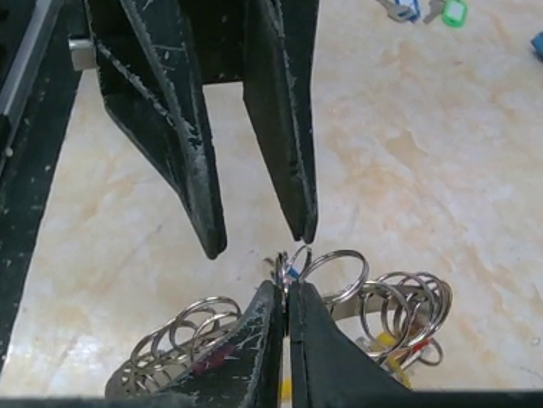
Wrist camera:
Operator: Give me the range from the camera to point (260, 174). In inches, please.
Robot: about 15.3 inches
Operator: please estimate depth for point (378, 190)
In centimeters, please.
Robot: about 38.6 centimeters
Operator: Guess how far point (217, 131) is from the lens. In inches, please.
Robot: about 16.2 inches
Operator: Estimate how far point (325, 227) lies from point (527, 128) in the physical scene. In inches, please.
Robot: about 8.2 inches
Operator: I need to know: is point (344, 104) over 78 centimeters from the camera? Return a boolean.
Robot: false
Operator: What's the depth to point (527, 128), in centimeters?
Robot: about 44.6 centimeters
